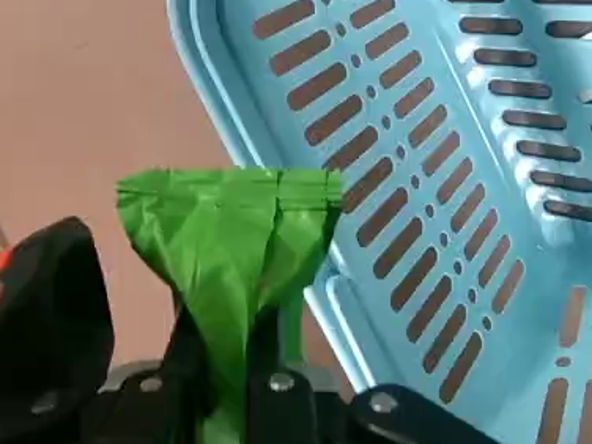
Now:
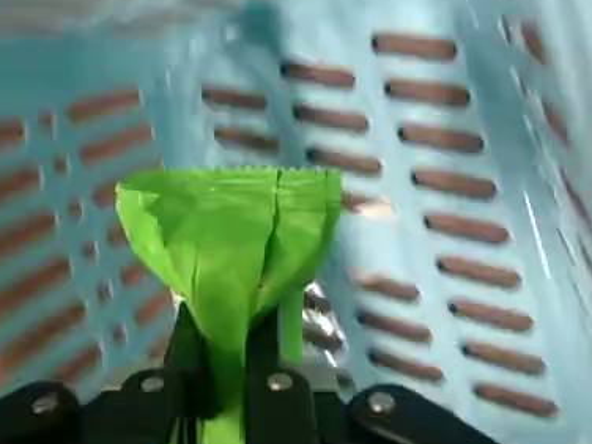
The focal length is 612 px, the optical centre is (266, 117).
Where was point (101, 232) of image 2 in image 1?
[376, 78]
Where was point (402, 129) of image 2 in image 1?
out of view
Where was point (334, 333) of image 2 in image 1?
[571, 146]
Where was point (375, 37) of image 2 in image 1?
out of view
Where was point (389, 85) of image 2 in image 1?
out of view
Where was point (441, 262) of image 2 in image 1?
out of view
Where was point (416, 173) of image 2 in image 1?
out of view
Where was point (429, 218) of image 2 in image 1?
out of view
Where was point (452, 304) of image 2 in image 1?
out of view
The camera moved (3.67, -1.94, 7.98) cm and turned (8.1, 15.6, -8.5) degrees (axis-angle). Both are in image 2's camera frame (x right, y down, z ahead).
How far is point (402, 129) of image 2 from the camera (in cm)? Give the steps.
Same point in image 1: out of view, so can't triangulate
Estimated depth ≈ 27.7 cm
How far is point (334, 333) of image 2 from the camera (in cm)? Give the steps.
Same point in image 1: (571, 146)
Lens distortion: small
Without the rotation = (571, 146) rotated by (-8.1, -15.6, 8.5) degrees = (375, 258)
Parallax in y = 258 - 333 = -75 px
Pixels from centre = 258 - 117 = 141 px
Depth = (focal length × move down - pixels from centre × move ahead) / parallax = (612 × (-1.94) - 141 × 7.98) / (-75) = (-1187.28 - 1125.18) / (-75) = -2312.46 / (-75) = 30.8 cm
